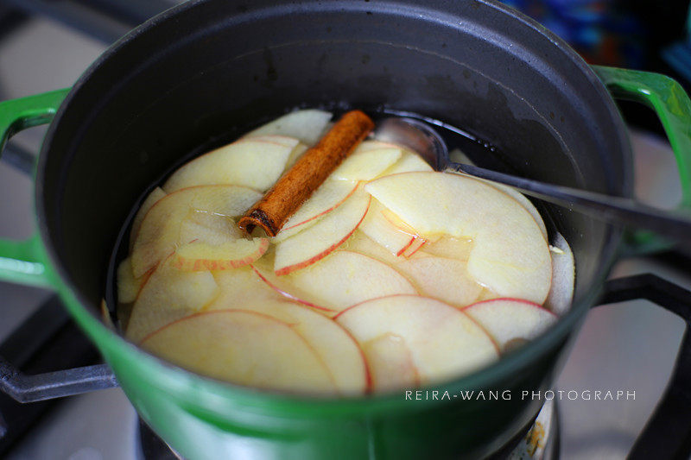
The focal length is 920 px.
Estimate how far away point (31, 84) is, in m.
0.492
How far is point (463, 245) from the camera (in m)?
0.348
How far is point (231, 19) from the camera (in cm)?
36.1
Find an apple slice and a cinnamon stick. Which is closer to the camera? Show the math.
Apple slice: pixel (242, 351), depth ~ 30.0 cm
Cinnamon stick: pixel (307, 174), depth ~ 36.6 cm
Depths: 30.0 < 36.6
Closer: apple slice
